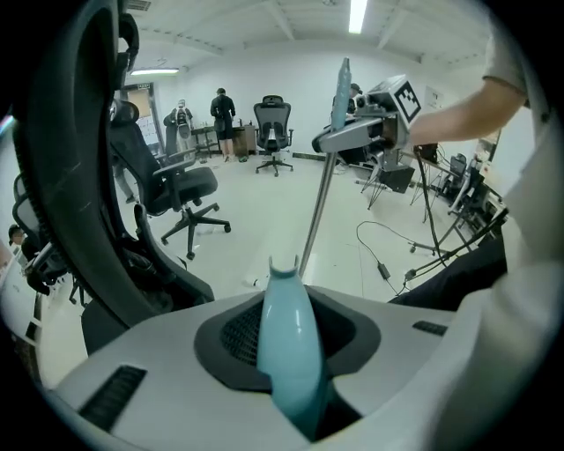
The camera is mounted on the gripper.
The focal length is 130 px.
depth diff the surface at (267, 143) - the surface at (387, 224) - 0.56 m.
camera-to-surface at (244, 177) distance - 2.06 m.
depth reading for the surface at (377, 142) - 0.18 m.
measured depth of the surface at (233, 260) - 0.91 m.
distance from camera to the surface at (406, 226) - 1.22 m.
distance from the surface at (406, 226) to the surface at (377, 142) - 1.65 m.
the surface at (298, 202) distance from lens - 1.52 m.
